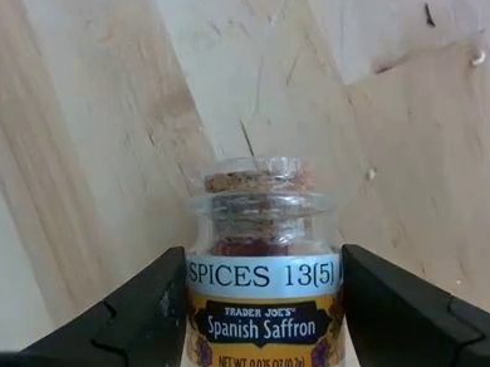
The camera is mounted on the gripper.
How much should the hand move up or down, in its own frame, to line up with the small spice jar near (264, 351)? 0.6 centimeters down
Which way, and how far, should the hand shift sideways to be centered on the small spice jar? 0.4 centimeters to the left
